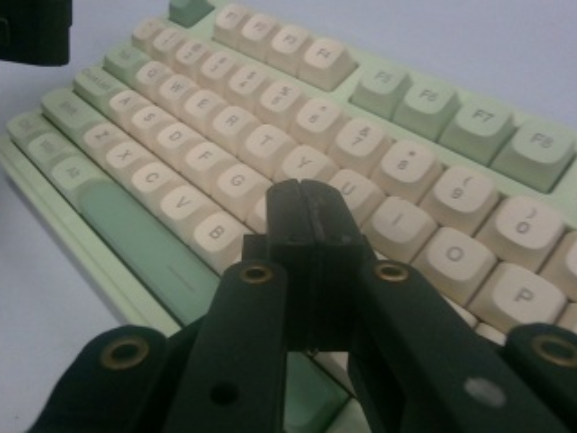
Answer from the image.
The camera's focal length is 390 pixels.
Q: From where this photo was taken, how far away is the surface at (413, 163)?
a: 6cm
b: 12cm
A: b
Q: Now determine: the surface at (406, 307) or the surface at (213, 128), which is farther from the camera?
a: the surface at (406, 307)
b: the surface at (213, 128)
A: b
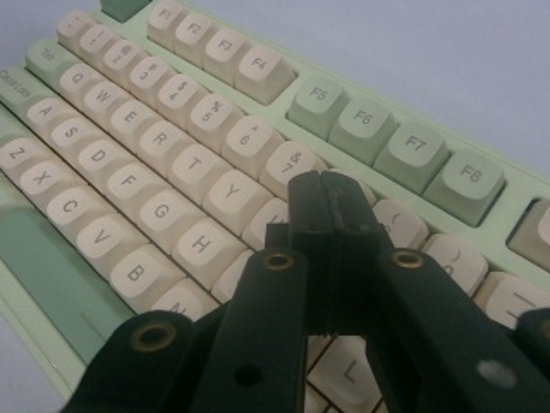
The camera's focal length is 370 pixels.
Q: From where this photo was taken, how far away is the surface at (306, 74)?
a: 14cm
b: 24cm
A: a
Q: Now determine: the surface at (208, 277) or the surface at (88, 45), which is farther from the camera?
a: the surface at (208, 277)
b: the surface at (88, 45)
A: b
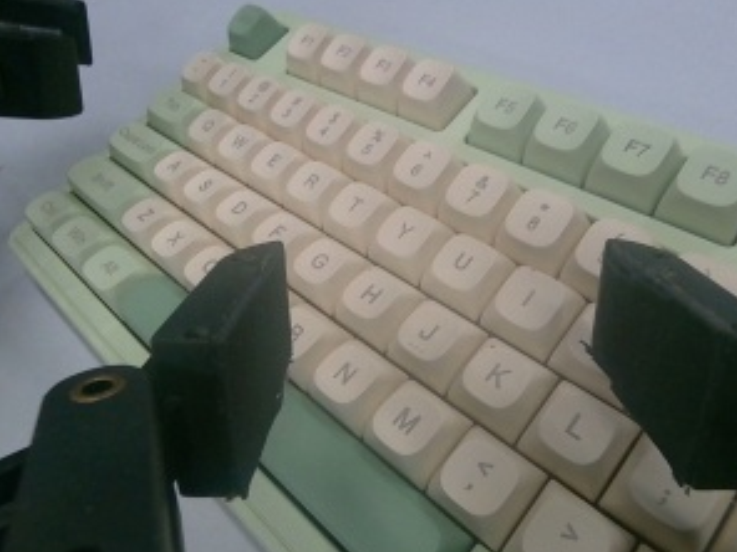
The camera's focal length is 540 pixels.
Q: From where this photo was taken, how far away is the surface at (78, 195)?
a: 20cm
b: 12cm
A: a
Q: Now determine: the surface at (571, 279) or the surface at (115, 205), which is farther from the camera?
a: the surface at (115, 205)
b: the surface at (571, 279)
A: a
